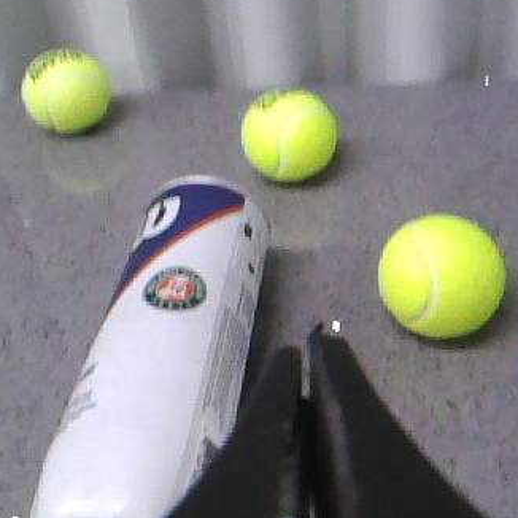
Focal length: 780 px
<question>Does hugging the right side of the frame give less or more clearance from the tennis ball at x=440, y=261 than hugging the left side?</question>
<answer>less</answer>
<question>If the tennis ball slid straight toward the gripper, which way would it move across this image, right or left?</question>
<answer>left</answer>
